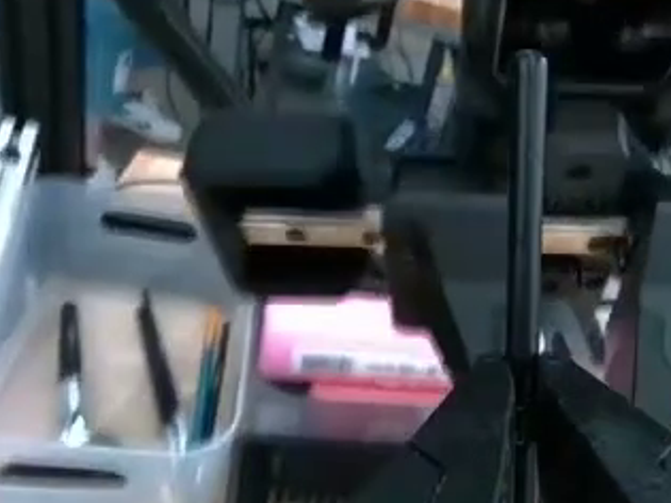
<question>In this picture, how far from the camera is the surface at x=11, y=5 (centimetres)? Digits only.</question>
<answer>41</answer>
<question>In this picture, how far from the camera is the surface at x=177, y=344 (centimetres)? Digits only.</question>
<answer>46</answer>
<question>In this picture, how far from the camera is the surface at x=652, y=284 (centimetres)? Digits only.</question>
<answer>15</answer>
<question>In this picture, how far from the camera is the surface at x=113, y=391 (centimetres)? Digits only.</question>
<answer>42</answer>
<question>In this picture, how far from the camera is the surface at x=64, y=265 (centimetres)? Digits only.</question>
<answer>47</answer>
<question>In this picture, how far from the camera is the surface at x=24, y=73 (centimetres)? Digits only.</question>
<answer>43</answer>
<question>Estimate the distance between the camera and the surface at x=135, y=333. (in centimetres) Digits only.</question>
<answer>46</answer>
